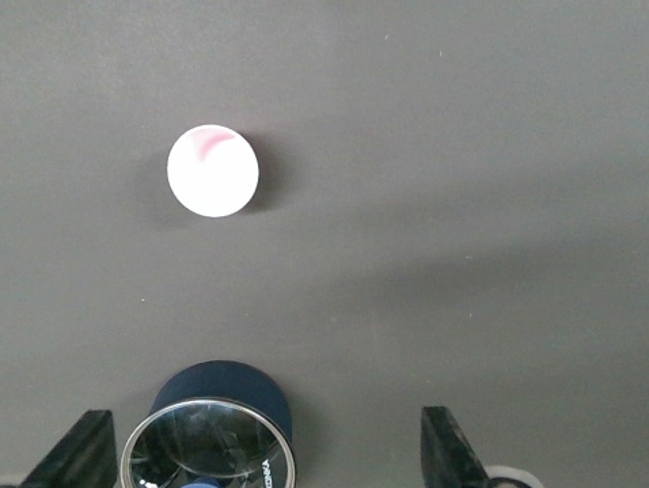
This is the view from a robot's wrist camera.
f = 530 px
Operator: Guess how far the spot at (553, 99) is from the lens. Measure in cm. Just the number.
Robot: 51.3
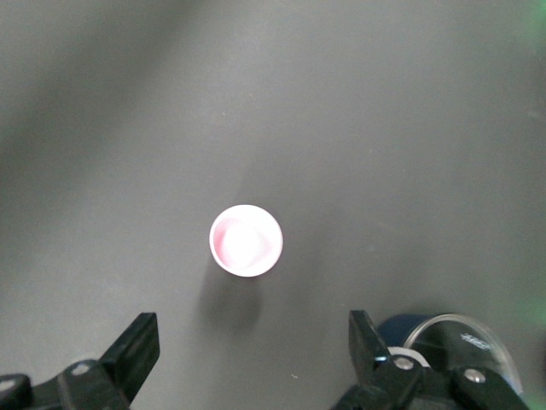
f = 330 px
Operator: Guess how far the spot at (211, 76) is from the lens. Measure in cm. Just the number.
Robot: 47.3
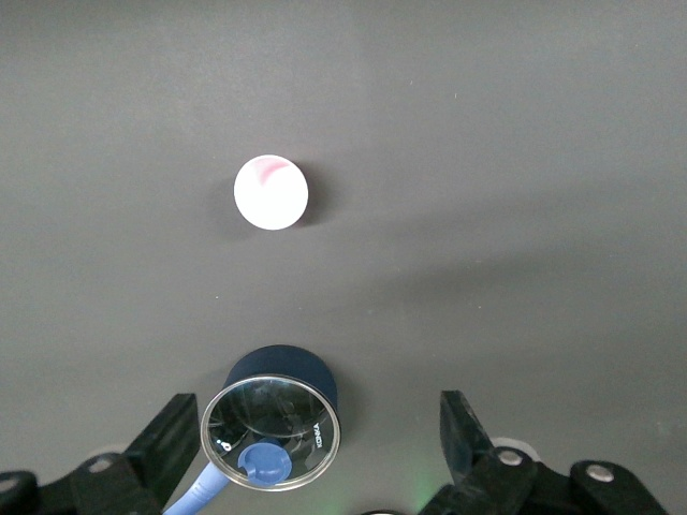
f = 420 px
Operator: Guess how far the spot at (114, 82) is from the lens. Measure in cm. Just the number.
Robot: 46.6
